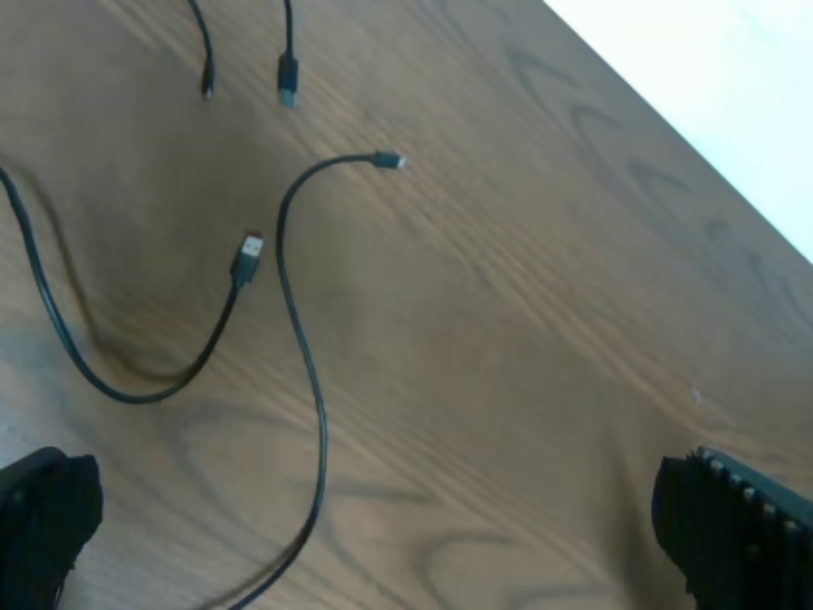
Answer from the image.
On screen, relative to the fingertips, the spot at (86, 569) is lower.
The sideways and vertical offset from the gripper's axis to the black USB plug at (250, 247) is 3.5 inches to the left and 4.2 inches down.
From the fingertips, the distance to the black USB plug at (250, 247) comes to 13.8 inches.
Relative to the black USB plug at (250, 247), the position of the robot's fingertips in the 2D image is lower.
